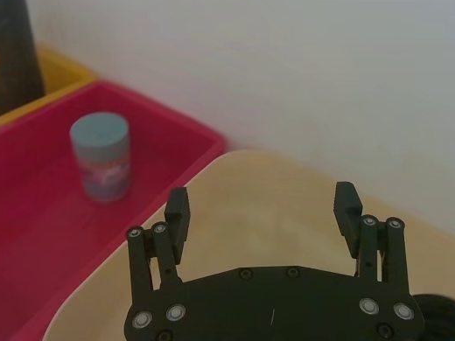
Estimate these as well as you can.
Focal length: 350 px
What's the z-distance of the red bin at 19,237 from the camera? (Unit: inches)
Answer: 11.8 inches
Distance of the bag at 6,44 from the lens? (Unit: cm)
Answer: 34.3 centimeters
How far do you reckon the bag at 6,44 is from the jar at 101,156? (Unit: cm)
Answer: 16.5 centimeters
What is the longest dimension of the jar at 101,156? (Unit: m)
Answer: 0.086 meters
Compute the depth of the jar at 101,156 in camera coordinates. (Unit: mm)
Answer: 299 millimeters
